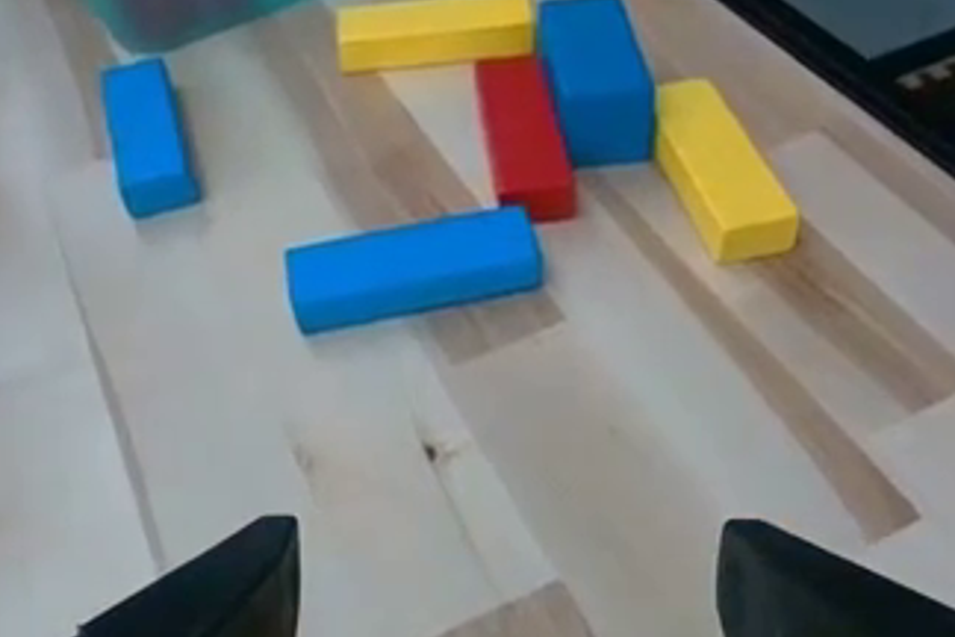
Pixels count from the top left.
Question: Setting something down next to the blue block at pixel (440,263) but not between the yellow block at pixel (744,210) and the blue block at pixel (440,263), which side of the blue block at pixel (440,263) should it go, right or left?
Answer: left

Question: Scanning the image from right to left, is the blue block at pixel (440,263) passed before the yellow block at pixel (744,210)?
Answer: no

